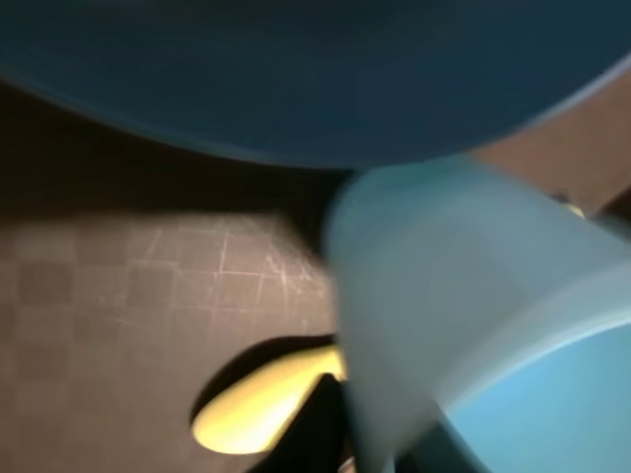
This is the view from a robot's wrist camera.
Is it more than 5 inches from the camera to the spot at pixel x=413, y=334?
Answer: nope
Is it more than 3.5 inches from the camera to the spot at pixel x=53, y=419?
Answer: yep
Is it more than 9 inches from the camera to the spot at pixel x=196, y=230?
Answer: nope
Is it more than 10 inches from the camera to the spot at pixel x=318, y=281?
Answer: nope
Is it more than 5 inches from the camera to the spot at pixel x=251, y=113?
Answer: nope
